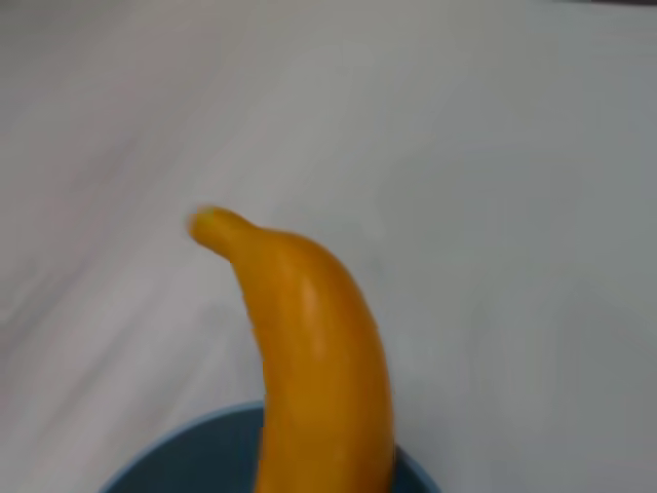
Q1. How much more remote from the camera is the spot at 350,171 than the spot at 421,332?
A1. 0.082m.

Q2. Which of the spot at 357,120 and the spot at 144,44 is at the front, depth-wise?
A2. The spot at 357,120.

Q3. Is the spot at 59,387 more in the foreground than the spot at 511,365? (Y/N)
A3. N.

Q4. Let me check the distance from the spot at 350,171 to the spot at 144,44.
A4. 0.279m.

Q5. Tell me the distance from the viewpoint to the spot at 600,367.
A5. 0.265m.

Q6. Length of the straight line joining the spot at 600,367 and the spot at 421,332?
A6. 0.079m.

Q7. Could you work out the distance between the spot at 357,120 and the spot at 511,365?
A7. 0.199m.

